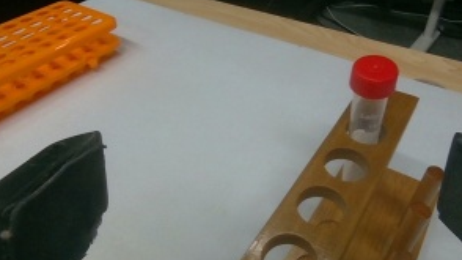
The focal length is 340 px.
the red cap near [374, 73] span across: 1.9 cm
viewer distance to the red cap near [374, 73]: 15.5 cm
